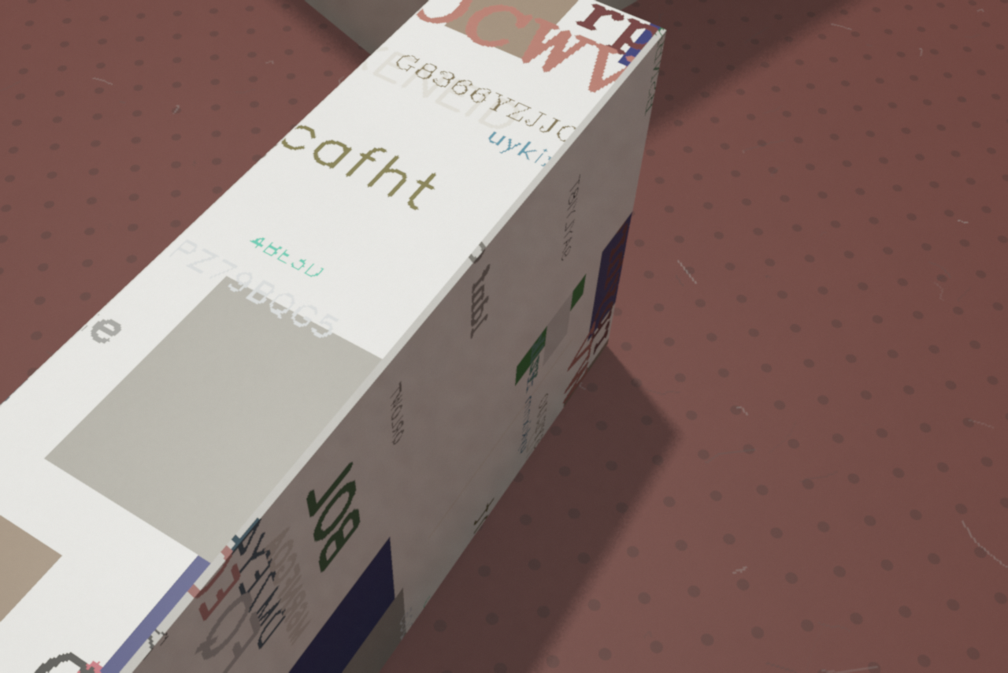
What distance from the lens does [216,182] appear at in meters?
0.297

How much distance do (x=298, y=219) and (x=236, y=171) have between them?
0.139m

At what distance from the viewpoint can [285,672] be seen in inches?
6.83

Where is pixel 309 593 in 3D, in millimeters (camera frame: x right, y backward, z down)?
(-28, -167, 37)

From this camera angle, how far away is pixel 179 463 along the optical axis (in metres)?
0.143

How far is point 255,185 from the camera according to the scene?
17.2 cm

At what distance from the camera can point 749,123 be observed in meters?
0.318

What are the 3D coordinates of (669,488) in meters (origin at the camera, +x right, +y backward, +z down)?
(0.035, -0.249, 0.032)

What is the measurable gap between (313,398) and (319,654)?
55 mm

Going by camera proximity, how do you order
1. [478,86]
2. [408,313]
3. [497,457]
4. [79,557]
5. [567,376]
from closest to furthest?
[79,557] → [408,313] → [478,86] → [497,457] → [567,376]

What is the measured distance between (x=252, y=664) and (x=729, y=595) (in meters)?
0.109

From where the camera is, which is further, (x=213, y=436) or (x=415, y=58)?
(x=415, y=58)

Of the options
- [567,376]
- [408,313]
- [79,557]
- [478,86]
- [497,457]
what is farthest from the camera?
[567,376]

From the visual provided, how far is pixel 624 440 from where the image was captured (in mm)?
255

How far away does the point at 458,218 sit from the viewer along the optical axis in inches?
6.67

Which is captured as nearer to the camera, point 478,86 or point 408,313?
point 408,313

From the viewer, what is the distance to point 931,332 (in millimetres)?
277

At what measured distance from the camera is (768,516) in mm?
246

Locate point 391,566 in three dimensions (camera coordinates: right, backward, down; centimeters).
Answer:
(-1.9, -19.7, 3.9)

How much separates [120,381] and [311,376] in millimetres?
24

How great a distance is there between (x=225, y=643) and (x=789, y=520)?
0.446 ft

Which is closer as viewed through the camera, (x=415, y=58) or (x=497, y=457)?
(x=415, y=58)

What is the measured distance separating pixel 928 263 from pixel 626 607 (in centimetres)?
12.3
